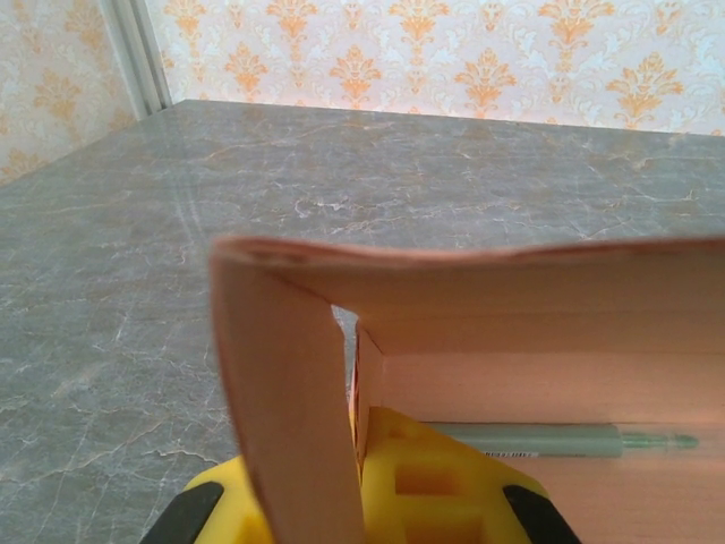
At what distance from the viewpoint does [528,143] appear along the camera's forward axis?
0.406 meters

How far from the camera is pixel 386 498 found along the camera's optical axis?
0.061 metres

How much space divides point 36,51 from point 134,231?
307mm

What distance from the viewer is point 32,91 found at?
1.512 ft

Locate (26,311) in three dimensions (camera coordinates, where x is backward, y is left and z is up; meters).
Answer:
(-0.246, 0.184, -0.021)

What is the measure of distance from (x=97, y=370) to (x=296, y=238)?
0.446 ft

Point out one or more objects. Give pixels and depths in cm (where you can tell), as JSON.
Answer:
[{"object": "thin grey stick", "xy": [561, 440], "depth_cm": 15.4}, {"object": "paper box", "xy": [532, 307]}]

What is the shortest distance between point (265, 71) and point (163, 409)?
45.5cm

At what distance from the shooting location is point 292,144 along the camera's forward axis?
429 mm

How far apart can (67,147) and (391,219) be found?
422 mm

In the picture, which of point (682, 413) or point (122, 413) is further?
point (122, 413)

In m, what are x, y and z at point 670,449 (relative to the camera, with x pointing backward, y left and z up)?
(-0.156, -0.111, -0.062)

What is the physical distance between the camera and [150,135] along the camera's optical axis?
46.8 centimetres

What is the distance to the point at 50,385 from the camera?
203mm

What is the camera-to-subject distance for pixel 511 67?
17.14 inches

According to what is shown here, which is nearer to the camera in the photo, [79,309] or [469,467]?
[469,467]

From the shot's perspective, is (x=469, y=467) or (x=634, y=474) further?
(x=634, y=474)

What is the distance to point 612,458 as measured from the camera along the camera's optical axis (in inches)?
6.14
